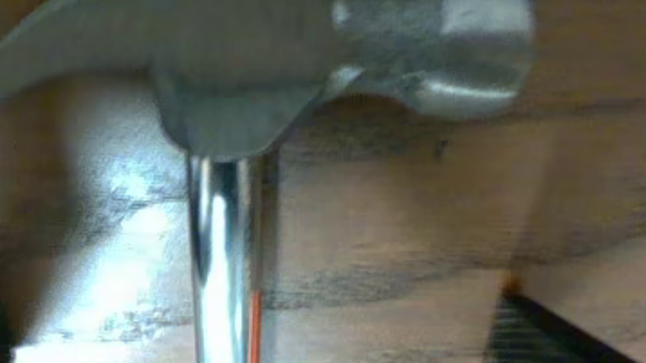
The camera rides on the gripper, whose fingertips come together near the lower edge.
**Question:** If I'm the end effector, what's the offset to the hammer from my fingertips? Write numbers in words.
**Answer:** right by zero centimetres, up by five centimetres, back by one centimetre

